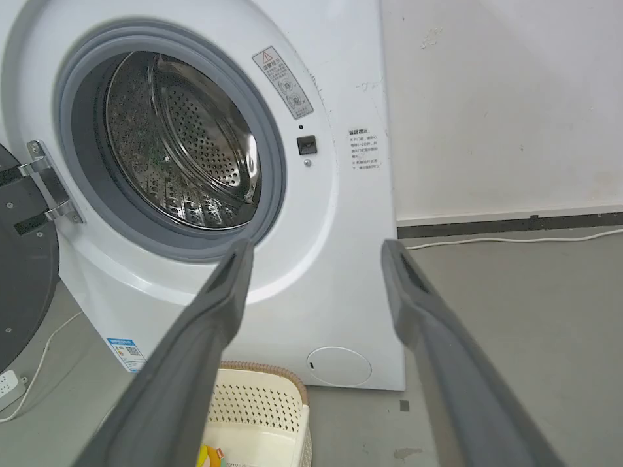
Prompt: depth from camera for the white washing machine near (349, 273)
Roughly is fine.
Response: Close to 44 centimeters.

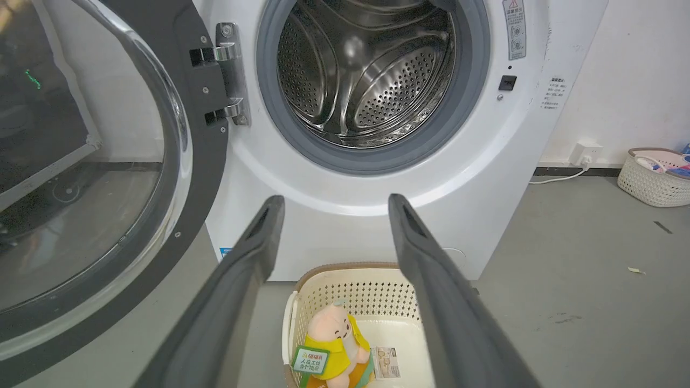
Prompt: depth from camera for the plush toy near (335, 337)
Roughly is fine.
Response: Close to 40 centimeters.

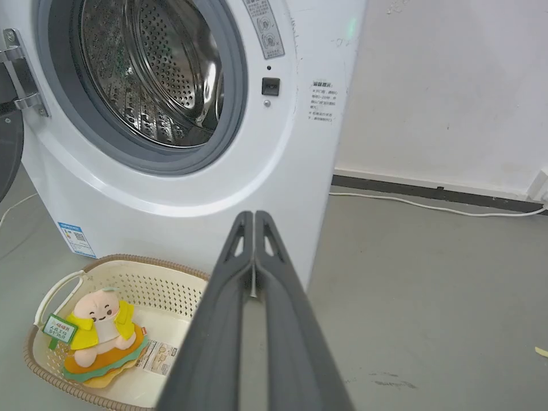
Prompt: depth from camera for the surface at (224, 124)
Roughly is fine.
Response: Close to 40 centimeters.

